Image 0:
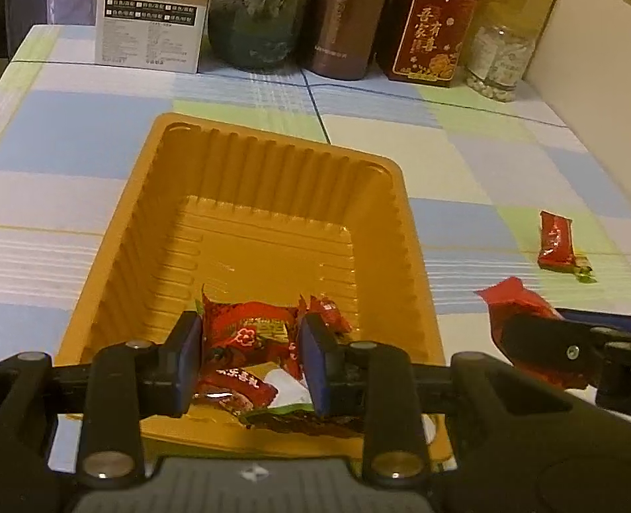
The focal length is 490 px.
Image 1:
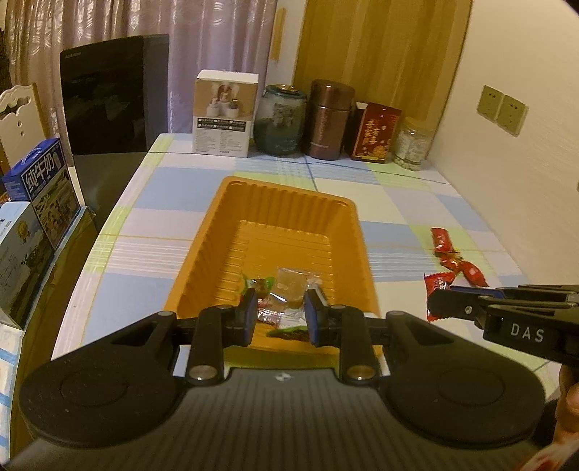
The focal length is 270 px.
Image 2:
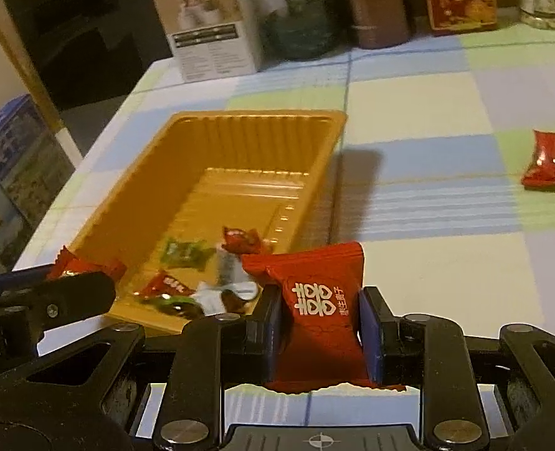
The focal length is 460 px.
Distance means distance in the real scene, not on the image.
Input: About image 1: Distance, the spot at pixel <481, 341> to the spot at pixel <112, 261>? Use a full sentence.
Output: The spot at pixel <481, 341> and the spot at pixel <112, 261> sit about 561 millimeters from each other.
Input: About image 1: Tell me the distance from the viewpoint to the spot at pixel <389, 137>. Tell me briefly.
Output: The spot at pixel <389, 137> sits 661 millimeters from the camera.
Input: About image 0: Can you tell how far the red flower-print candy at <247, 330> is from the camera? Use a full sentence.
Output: Relative to the camera, the red flower-print candy at <247, 330> sits at a depth of 155 millimeters.
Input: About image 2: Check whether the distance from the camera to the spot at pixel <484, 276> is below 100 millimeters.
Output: no
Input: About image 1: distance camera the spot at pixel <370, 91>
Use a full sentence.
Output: Along the camera's viewing axis, the spot at pixel <370, 91> is 660 millimeters out.
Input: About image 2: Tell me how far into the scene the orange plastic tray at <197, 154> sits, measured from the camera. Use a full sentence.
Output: The camera sees the orange plastic tray at <197, 154> at a depth of 538 millimeters.
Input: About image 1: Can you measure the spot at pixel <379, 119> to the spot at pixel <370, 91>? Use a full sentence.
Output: The direct distance between the spot at pixel <379, 119> and the spot at pixel <370, 91> works out to 111 millimeters.
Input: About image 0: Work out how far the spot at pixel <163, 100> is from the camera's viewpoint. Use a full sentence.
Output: In camera coordinates, the spot at pixel <163, 100> has a depth of 511 millimeters.
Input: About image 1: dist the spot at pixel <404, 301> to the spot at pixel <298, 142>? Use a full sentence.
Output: The straight-line distance between the spot at pixel <404, 301> and the spot at pixel <298, 142> is 452 millimeters.
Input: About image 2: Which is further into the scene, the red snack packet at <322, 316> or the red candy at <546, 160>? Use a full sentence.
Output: Seen from the camera, of the red snack packet at <322, 316> and the red candy at <546, 160> the further one is the red candy.
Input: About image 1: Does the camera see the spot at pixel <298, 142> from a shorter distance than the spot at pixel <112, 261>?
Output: no
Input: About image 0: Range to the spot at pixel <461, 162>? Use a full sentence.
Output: From where the picture was taken, the spot at pixel <461, 162> is about 573 millimeters away.
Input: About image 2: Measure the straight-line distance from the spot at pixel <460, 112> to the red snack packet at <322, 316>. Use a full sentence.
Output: The real-world distance between the spot at pixel <460, 112> and the red snack packet at <322, 316> is approximately 443 millimeters.
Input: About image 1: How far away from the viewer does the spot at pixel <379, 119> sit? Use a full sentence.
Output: Measured from the camera, the spot at pixel <379, 119> is 619 millimeters away.
